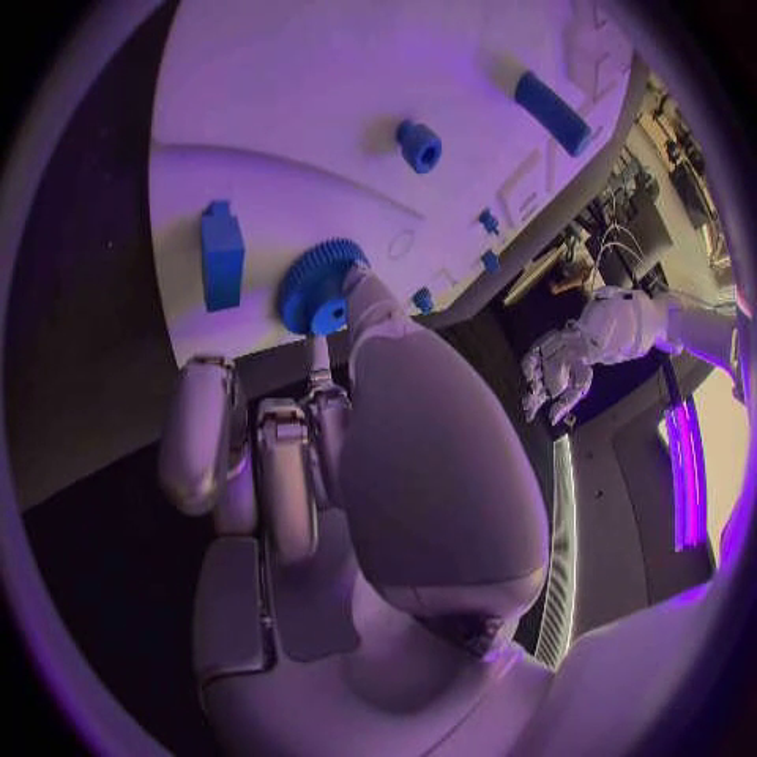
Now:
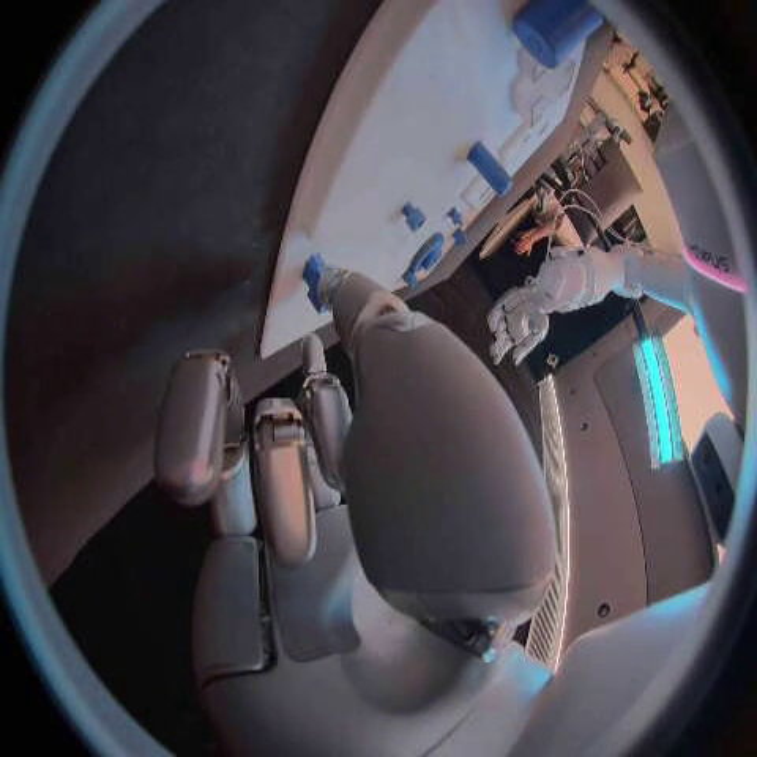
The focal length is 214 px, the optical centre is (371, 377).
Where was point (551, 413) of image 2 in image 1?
[564, 476]
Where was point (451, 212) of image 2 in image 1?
[484, 215]
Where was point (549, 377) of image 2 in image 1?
[565, 437]
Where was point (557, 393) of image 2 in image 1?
[572, 455]
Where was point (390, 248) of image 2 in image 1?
[395, 237]
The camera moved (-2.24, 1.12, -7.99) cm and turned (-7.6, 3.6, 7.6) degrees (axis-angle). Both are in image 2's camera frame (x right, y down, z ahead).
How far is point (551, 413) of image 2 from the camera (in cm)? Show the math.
Match in image 1: (564, 476)
Lens distortion: too large to triangulate
Depth ≈ 184.4 cm
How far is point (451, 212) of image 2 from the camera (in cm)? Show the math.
Match in image 1: (484, 215)
Lens distortion: too large to triangulate
Depth ≈ 22.8 cm
